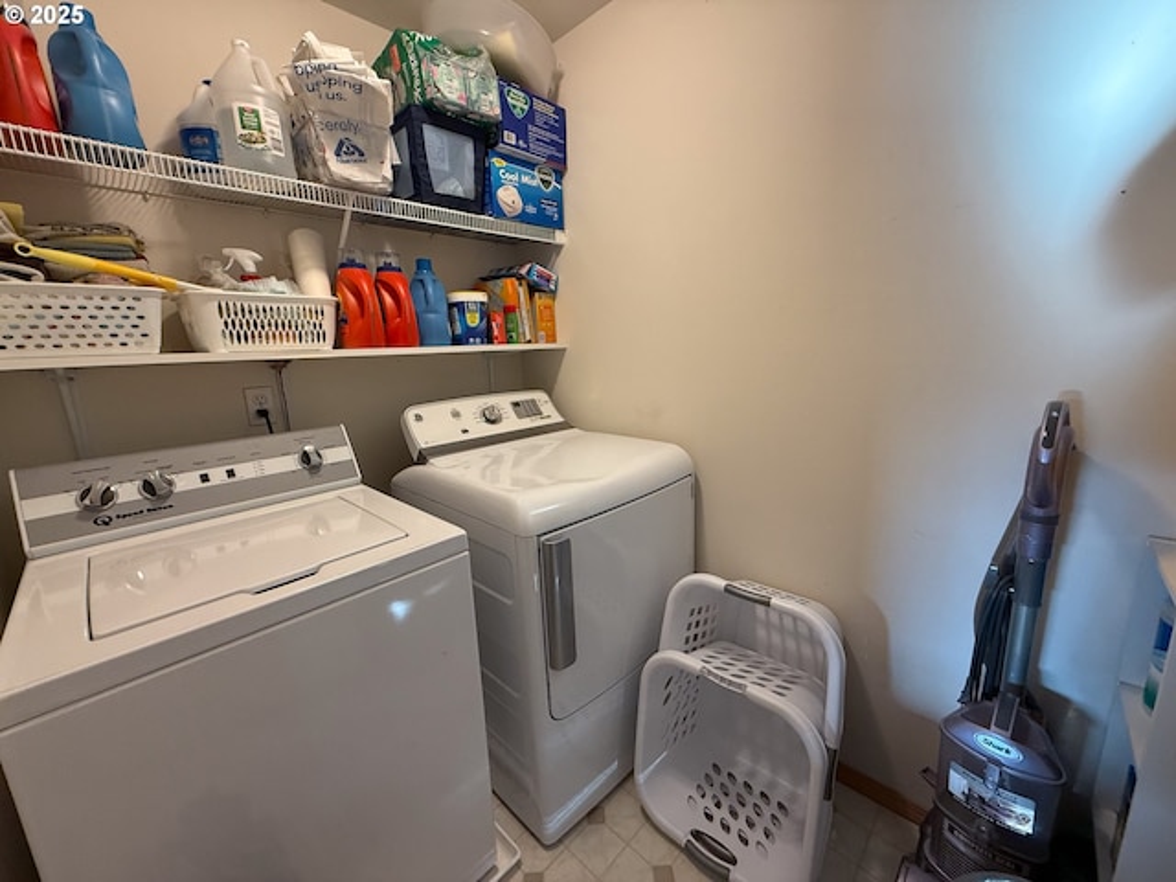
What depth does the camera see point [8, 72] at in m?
1.0m.

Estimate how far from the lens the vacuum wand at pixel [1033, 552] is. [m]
1.1m.

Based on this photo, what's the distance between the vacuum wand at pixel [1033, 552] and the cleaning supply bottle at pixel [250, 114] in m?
1.8m.

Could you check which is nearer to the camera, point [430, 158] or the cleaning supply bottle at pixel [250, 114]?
The cleaning supply bottle at pixel [250, 114].

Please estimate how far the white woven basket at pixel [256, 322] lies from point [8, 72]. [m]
0.5m.

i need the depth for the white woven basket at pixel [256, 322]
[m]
1.3m.

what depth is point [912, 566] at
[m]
1.3m.

